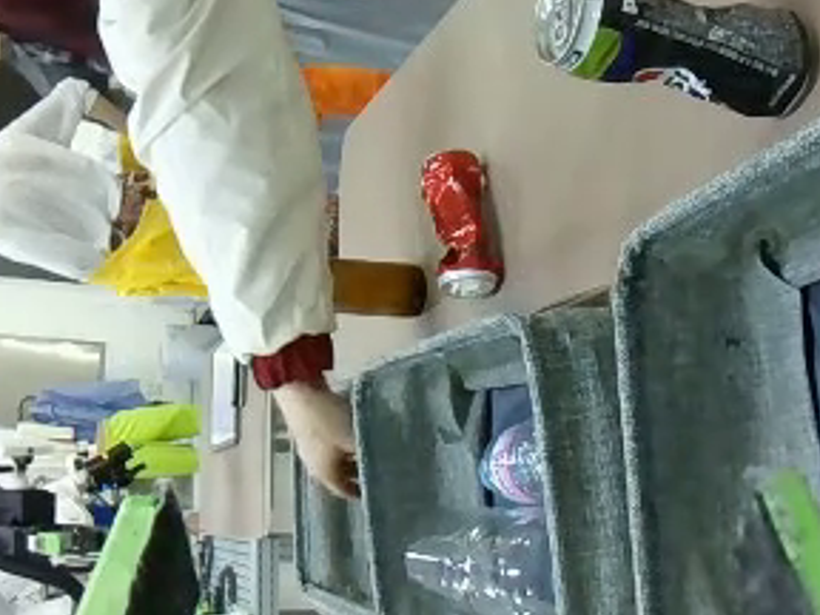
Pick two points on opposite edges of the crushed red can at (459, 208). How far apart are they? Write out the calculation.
Physical span: about 12.3 cm
Opposite edges: (449, 153), (475, 296)
Apparent span = sqrt((475 - 449)^2 + (296 - 153)^2) = 145 px
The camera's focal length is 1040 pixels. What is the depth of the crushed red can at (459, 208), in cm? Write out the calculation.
Depth = focal length * physical span / apparent span = 1040 * 12.3 / 145 = 88.2 cm
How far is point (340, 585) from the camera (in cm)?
107.8
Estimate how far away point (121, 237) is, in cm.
271.4
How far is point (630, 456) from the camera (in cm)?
45.7
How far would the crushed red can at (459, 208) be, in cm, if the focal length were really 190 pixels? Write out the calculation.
Depth = focal length * physical span / apparent span = 190 * 12.3 / 145 = 16.1 cm
